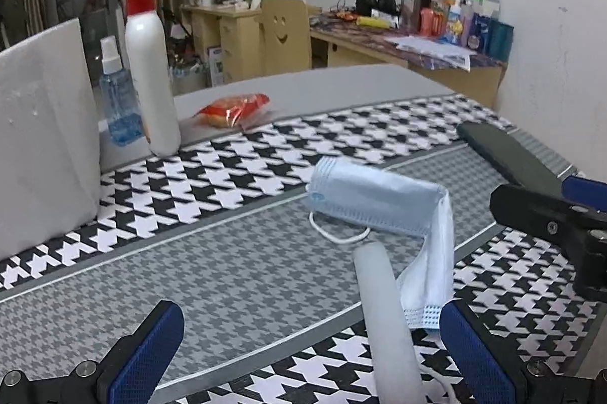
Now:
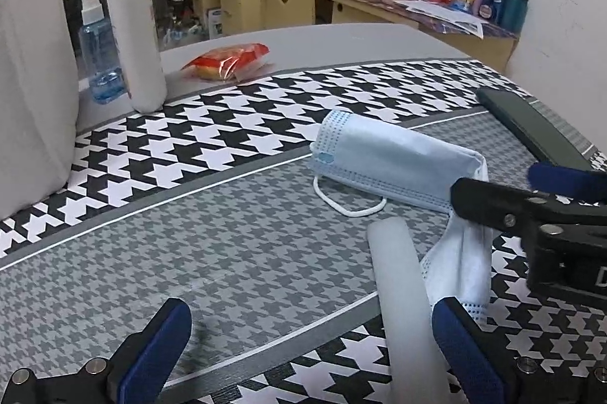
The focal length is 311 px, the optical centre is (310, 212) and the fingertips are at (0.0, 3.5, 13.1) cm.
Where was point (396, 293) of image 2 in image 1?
[377, 302]
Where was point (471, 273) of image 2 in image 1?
[435, 286]
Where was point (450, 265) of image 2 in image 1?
[419, 280]
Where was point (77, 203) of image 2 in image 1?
[107, 233]
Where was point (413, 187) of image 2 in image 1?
[392, 218]
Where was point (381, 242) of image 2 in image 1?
[365, 263]
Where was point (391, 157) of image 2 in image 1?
[372, 194]
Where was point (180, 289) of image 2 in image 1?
[203, 301]
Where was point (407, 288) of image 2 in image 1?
[385, 298]
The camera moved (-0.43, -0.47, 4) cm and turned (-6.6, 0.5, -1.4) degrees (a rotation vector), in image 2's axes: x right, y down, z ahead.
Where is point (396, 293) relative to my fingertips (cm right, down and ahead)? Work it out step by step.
In image 1: (377, 302)
Lens distortion: small
Corrected for the turn = (377, 302) rotated by (6.6, -0.5, 1.4) degrees = (371, 266)
Parallax in y = 266 − 293 = -27 px
Pixels from centre = 266 − 212 = 54 px
Depth = (focal length × move down − pixels from centre × move ahead) / parallax = (311 × (-0.47) − 54 × 4) / (-27) = (-146.17 − 216) / (-27) = -362.17 / (-27) = 13.4 cm
Right of the camera ≈ 3.9 cm
Down from the camera ≈ 3.7 cm
Offset = (right, down, depth) − fingertips = (3.9, 3.7, 13.4) − (0.0, 3.5, 13.1) = (3.9, 0.2, 0.3) cm
Between the fingers? maybe
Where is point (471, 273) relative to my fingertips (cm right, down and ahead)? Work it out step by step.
In image 1: (435, 286)
Lens distortion: too large to triangulate
Depth by eye ≈ 12.1 cm
Right of the camera ≈ 7.0 cm
Down from the camera ≈ 2.7 cm
Offset = (right, down, depth) − fingertips = (7.0, 2.7, 12.1) − (0.0, 3.5, 13.1) = (7.0, -0.8, -1.0) cm
Between the fingers? no
